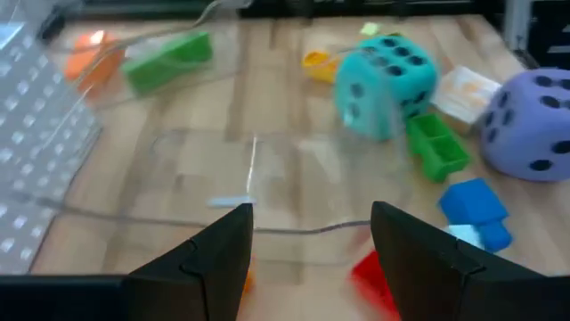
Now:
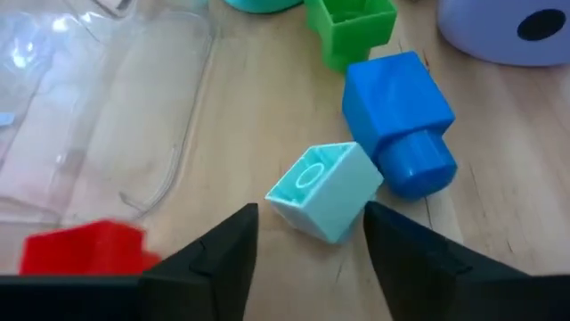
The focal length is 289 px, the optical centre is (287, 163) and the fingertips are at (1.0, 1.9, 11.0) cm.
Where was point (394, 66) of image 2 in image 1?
[474, 186]
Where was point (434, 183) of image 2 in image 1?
[501, 245]
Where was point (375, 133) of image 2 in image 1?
[471, 221]
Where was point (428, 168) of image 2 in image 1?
[499, 239]
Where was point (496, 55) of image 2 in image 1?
[518, 175]
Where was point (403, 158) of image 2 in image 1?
[486, 233]
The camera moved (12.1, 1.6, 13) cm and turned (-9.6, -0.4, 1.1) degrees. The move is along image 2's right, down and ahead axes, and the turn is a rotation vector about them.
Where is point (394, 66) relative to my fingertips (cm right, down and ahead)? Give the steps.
Match in image 1: (474, 186)
Lens distortion: small
Without the rotation = (474, 186) rotated by (9.6, 0.4, -1.1) degrees = (477, 134)
Shift in x = 477 - 394 = 83 px
Pixels from centre = 477 - 287 = 190 px
Depth = (focal length · move right - pixels from centre · move ahead) / shift = (289 · 12.1 - 190 · 13) / 83 = (3496.9 - 2470) / 83 = 1026.9 / 83 = 12.4 cm
Right of the camera = (x - centre x) · depth / focal length = (394 - 287) · 12.4 / 289 = 4.6 cm
Down from the camera = (y - centre y) · depth / focal length = (66 - 163) · 12.4 / 289 = -4.2 cm
From the fingertips = (right, down, depth) - fingertips = (4.6, -4.2, 12.4) - (1.0, 1.9, 11.0) = (3.6, -6.1, 1.4) cm
Between the fingers? no
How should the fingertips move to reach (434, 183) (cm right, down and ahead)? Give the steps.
Match in image 1: (501, 245)
Lens distortion: too large to triangulate
Estimated depth ≈ 10.9 cm
Right of the camera = (x - centre x) · depth / focal length = (434 - 287) · 10.9 / 289 = 5.5 cm
Down from the camera = (y - centre y) · depth / focal length = (183 - 163) · 10.9 / 289 = 0.8 cm
From the fingertips = (right, down, depth) - fingertips = (5.5, 0.8, 10.9) - (1.0, 1.9, 11.0) = (4.5, -1.1, -0.1) cm
Between the fingers? maybe
